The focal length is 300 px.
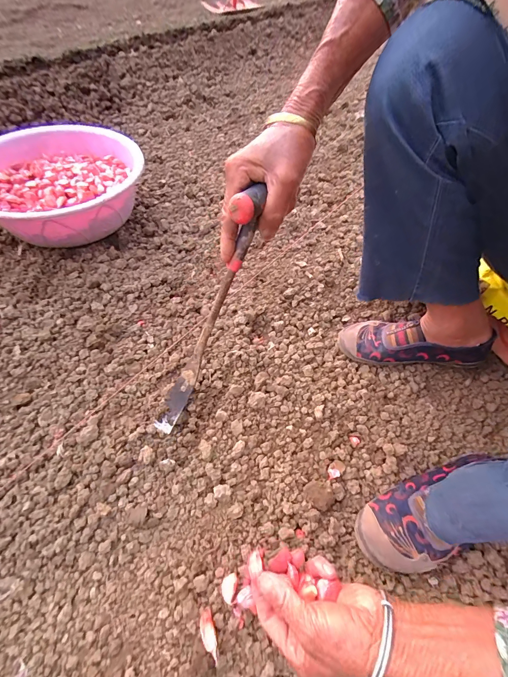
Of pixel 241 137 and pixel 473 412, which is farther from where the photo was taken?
pixel 241 137

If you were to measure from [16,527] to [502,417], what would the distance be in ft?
2.421

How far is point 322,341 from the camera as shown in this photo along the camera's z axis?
0.550 m

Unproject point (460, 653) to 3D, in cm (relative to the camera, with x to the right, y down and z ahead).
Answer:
(15.1, 23.0, 21.7)

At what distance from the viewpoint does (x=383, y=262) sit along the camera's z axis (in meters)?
0.396

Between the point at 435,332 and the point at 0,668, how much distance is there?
2.196ft

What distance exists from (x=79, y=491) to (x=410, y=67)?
574mm

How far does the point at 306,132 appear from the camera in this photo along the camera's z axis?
27.0 centimetres

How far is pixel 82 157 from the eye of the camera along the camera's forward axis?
29.32 inches

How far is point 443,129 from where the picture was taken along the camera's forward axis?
250mm

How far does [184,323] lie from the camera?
56.3 cm

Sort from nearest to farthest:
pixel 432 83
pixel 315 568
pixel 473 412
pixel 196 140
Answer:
pixel 432 83
pixel 315 568
pixel 473 412
pixel 196 140

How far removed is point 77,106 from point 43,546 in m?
1.253

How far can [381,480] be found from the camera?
426mm

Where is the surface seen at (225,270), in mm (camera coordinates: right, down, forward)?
(-63, -147, 640)

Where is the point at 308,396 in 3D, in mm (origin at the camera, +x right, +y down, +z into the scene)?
(91, 97, 490)

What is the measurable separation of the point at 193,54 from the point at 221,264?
125.4 centimetres

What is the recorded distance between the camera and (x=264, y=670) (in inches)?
12.35

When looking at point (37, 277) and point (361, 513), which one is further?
point (37, 277)

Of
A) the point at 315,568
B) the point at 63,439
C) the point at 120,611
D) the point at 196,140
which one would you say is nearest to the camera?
the point at 315,568

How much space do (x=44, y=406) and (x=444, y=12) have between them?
0.637 m

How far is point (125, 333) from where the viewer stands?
542 mm

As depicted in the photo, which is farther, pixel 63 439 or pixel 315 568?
pixel 63 439
